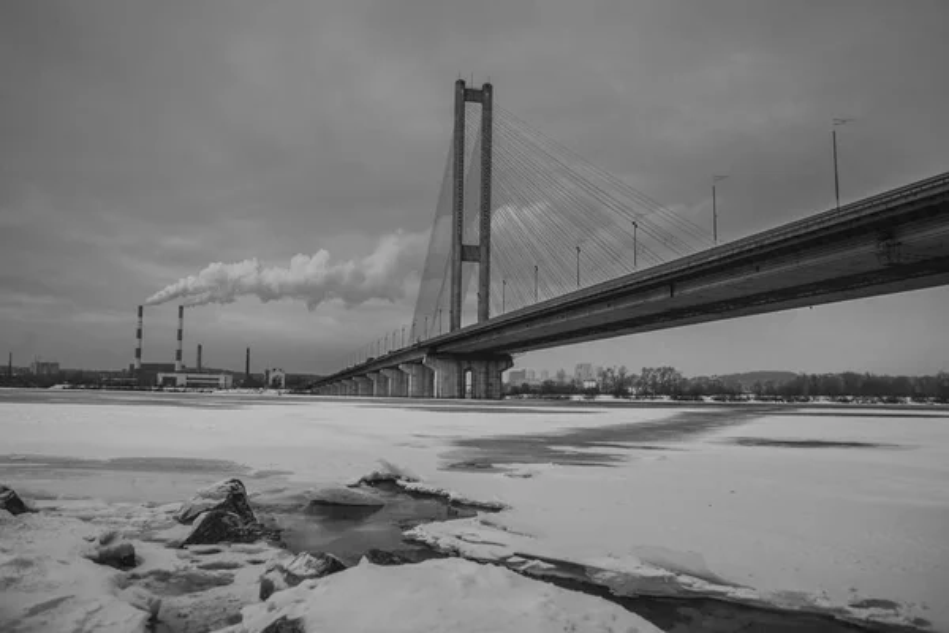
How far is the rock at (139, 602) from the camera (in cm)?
458.2
